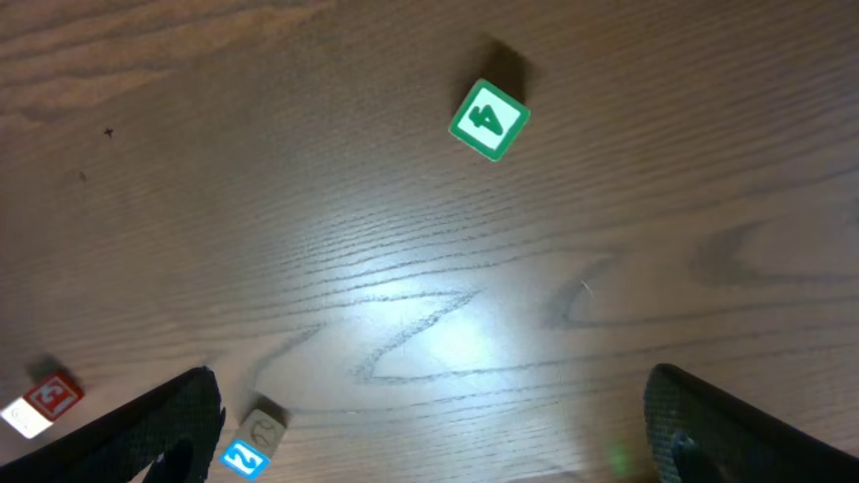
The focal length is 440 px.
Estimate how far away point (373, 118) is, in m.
0.24
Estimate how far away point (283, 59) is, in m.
0.24
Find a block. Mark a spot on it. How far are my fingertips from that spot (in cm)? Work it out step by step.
Where the fingertips would meet: pixel (424, 399), depth ≈ 9.5 cm
Block: pixel (490, 118), depth ≈ 20.9 cm
Forward = object depth − fingertip depth = 20.9 − 9.5 = 11.4 cm
Right of the fingertips ≈ 3.1 cm
Down from the fingertips ≈ -9.3 cm
Total distance = √(forward² + right² + down²) = √(11.4² + 3.1² + (-9.3)²) = 15.0 cm
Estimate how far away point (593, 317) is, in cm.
27.5
